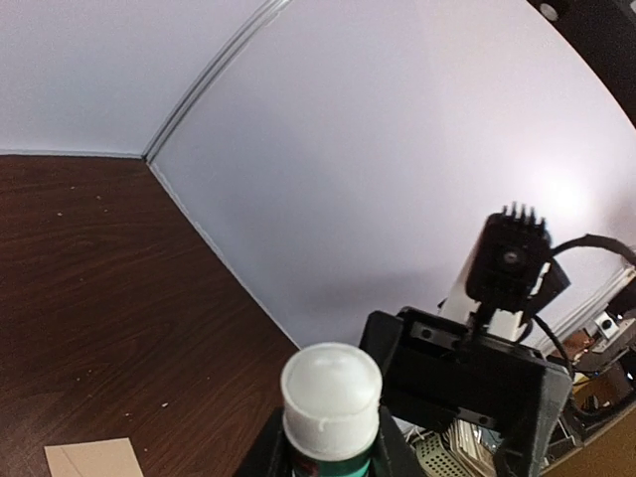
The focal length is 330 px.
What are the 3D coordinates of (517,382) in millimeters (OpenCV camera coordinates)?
(107, 75, 157)

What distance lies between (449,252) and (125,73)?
77.8 centimetres

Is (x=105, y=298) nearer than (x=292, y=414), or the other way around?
(x=292, y=414)

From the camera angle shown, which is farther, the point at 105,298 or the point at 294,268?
the point at 294,268

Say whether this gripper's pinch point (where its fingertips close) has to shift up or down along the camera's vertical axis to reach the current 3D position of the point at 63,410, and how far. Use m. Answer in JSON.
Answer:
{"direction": "down", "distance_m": 0.131}

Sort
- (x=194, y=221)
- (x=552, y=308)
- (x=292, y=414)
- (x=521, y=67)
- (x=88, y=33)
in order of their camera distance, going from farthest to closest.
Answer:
(x=194, y=221) → (x=552, y=308) → (x=521, y=67) → (x=88, y=33) → (x=292, y=414)

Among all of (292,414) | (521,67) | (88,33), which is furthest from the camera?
(521,67)

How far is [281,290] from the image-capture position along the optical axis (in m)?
0.786

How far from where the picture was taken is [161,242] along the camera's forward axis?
2.025ft

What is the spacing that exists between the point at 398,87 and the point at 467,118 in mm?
159

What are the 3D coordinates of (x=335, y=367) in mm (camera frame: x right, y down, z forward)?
(2, 25, 68)

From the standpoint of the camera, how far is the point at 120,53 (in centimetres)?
48.4

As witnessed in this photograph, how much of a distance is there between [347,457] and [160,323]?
0.503 metres

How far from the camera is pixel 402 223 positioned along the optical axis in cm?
69.4

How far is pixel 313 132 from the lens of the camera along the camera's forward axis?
70.8 cm

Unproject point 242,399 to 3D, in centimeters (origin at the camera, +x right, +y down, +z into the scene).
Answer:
(-13.8, 24.9, 50.2)

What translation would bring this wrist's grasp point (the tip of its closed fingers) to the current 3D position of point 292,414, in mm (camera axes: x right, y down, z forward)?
(-8, -19, -31)

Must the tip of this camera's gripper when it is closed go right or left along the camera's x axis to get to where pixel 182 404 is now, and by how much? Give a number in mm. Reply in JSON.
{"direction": "left", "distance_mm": 205}

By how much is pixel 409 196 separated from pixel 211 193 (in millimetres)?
475

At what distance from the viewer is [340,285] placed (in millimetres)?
749

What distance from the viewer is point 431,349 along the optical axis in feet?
0.633

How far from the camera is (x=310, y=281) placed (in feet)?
2.508

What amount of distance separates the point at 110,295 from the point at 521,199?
785mm

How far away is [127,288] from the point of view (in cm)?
47.3

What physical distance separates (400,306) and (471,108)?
1.499 feet

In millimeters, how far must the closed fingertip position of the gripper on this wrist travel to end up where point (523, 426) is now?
121
